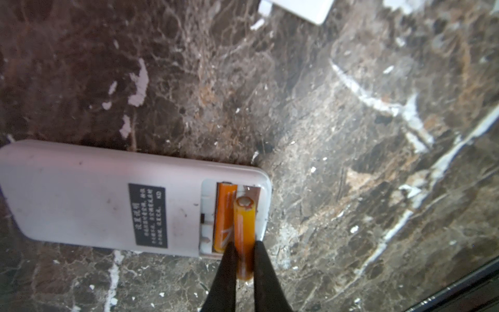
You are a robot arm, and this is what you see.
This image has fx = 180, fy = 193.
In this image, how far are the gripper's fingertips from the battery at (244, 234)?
1.8 cm
